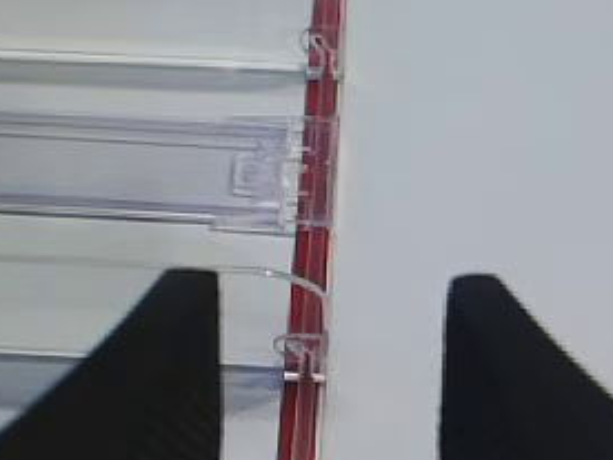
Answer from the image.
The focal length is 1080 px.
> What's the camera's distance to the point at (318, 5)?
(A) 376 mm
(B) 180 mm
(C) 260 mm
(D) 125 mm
(A)
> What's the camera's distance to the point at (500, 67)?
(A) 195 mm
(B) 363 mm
(B)
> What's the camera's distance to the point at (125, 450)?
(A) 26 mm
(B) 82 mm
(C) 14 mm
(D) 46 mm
(B)
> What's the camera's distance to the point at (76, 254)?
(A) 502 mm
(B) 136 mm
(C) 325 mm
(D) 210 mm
(C)
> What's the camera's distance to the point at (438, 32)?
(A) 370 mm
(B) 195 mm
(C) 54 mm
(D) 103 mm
(A)
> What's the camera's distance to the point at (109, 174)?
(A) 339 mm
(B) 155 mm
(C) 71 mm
(A)
